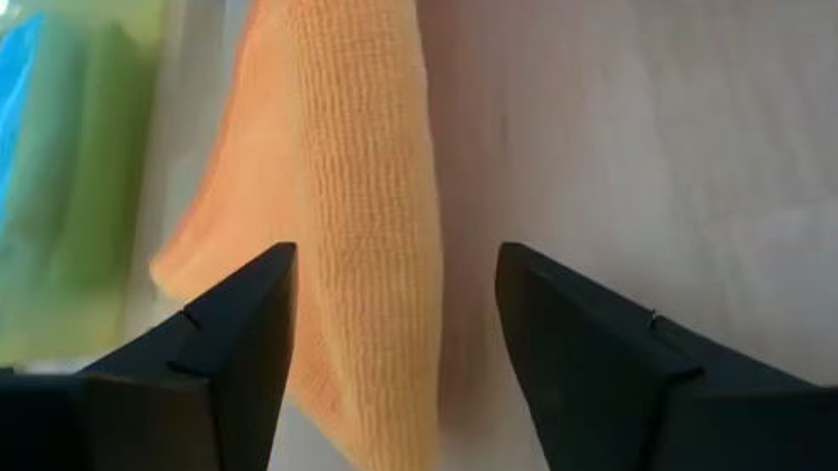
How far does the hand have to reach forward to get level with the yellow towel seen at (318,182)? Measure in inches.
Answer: 0.7
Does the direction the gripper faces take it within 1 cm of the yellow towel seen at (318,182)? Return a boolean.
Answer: False
